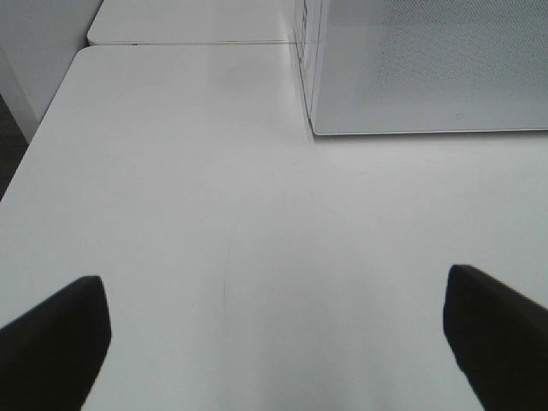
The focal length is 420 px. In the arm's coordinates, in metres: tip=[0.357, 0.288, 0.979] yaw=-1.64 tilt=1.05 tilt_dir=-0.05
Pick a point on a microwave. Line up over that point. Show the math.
Microwave: pixel (389, 66)
Where the gripper would land: below the image
Error right in the image ≈ 0.125 m
Error up in the image ≈ 0.338 m
Image right, in the arm's axes = (cos(yaw), sin(yaw)) = (cos(-1.64), sin(-1.64)) = (-0.069, -0.998)
Image up, in the arm's axes = (-sin(yaw), cos(yaw)) = (0.998, -0.069)
Move = error right × image right + error up × image up = 0.125 × (-0.069, -0.998) + 0.338 × (0.998, -0.069) = (0.329, -0.148) m
Target = tip + move = (0.357, 0.288) + (0.329, -0.148) = (0.686, 0.140) m
Length of the move = √(0.329² + (-0.148)²) = 0.361 m
Lined up to begin with (within 0.02 m)? 0.361 ≥ 0.02, so no
